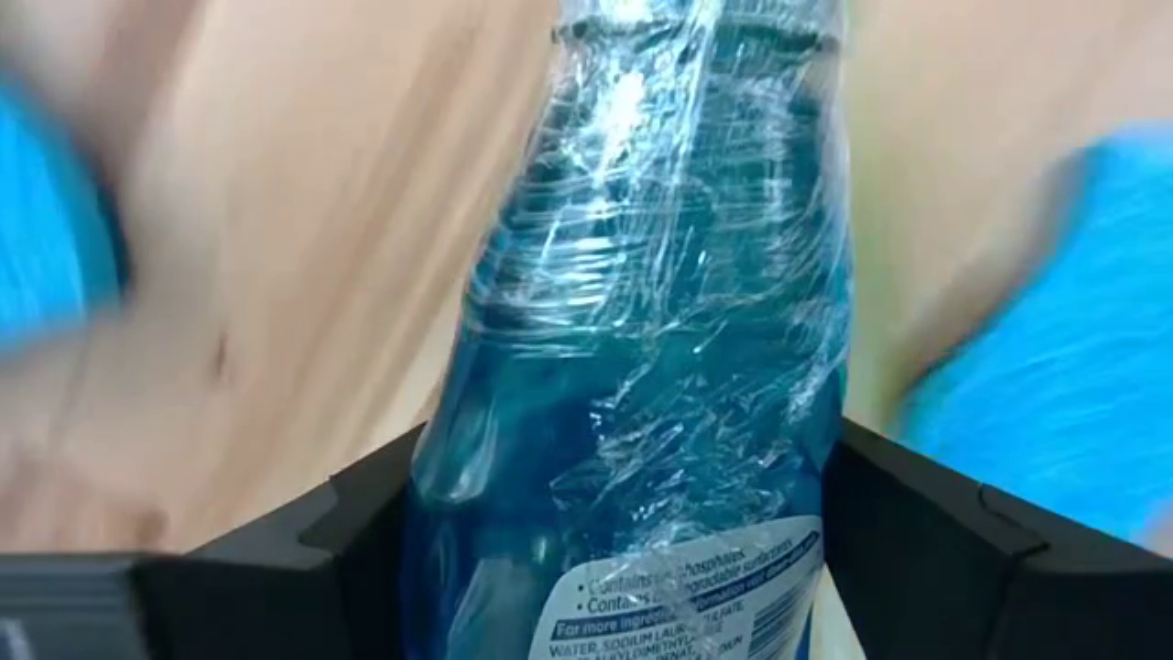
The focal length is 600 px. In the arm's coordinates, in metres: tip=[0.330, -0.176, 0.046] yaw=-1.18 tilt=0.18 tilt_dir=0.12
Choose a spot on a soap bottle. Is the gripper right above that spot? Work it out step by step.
Soap bottle: at (642, 369)
Where the gripper would land: (645, 437)
Gap right in the image ~ -0.007 m
Gap up in the image ~ 0.023 m
Image right, in the arm's axes = (cos(yaw), sin(yaw)) = (cos(-1.18), sin(-1.18)) = (0.381, -0.925)
Image up, in the arm's axes = (-sin(yaw), cos(yaw)) = (0.925, 0.381)
Move = gap right * image right + gap up * image up = -0.007 * (0.381, -0.925) + 0.023 * (0.925, 0.381) = (0.019, 0.015) m
New position = tip + move = (0.330, -0.176) + (0.019, 0.015) = (0.349, -0.161) m
Length of the move = sqrt(0.019**2 + 0.015**2) = 0.024 m
Lined up (within 0.02 m)? 0.024 >= 0.02, so no
